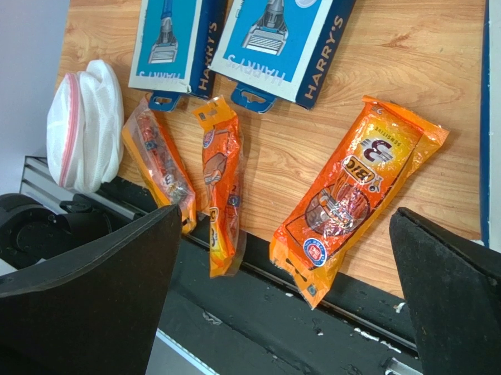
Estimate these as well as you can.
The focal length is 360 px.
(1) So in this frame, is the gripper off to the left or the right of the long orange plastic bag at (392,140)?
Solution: Left.
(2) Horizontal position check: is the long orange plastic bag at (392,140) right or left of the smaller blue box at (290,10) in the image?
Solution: Right.
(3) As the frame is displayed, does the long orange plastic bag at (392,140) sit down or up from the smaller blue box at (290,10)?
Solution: Down.
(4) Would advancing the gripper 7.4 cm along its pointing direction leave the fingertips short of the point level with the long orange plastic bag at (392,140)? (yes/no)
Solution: Yes.
